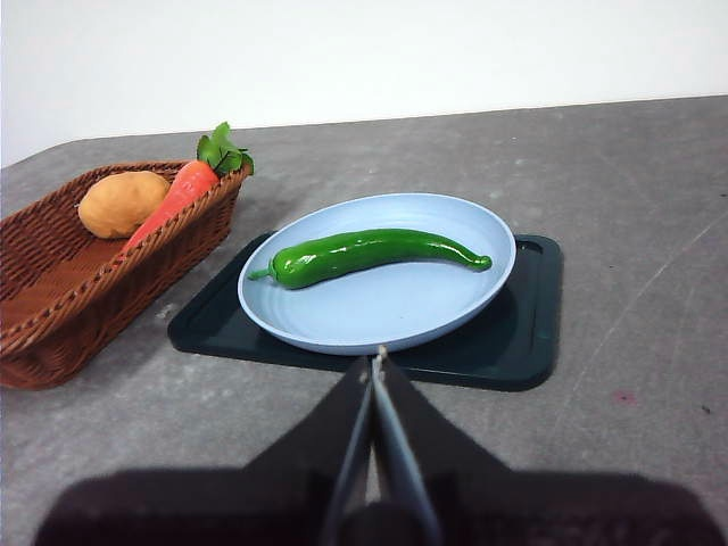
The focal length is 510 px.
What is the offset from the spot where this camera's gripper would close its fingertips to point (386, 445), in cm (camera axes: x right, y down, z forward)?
(0.2, 0.6, -1.8)

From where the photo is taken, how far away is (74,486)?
27.1 cm

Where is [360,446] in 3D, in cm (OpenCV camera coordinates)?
(-0.3, 3.4, 10.0)

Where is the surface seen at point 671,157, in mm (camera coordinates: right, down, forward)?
(287, -109, 495)

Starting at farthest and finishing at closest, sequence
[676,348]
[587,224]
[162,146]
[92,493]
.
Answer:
[162,146]
[587,224]
[676,348]
[92,493]

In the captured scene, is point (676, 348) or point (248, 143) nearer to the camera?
point (676, 348)

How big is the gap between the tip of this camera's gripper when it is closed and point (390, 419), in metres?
0.03

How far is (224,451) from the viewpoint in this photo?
0.28m

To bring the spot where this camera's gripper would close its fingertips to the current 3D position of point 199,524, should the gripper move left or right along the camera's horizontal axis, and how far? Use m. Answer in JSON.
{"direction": "left", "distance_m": 0.019}

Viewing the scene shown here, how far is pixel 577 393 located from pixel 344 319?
0.15 m

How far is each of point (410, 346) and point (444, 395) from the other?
35 mm

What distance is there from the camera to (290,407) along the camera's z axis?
29.4 centimetres

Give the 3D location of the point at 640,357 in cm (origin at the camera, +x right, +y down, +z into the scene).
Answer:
(14.8, 4.8, 28.6)

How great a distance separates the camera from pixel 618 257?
0.37 metres

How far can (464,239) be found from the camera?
1.282 feet

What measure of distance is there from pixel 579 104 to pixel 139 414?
63.1 centimetres

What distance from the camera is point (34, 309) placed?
0.41 m

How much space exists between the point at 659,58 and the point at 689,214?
0.32 metres

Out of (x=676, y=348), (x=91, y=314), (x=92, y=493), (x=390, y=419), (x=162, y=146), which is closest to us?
(x=92, y=493)

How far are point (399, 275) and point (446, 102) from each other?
43.4 centimetres

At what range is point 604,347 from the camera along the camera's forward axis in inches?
11.64

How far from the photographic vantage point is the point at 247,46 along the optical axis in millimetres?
769

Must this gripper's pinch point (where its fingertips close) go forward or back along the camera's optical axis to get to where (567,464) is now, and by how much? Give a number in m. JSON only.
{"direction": "forward", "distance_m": 0.114}

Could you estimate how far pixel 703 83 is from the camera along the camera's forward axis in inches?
24.53

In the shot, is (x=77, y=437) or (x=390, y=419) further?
(x=77, y=437)

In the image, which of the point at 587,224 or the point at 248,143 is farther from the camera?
the point at 248,143

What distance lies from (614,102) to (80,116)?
2.900 ft
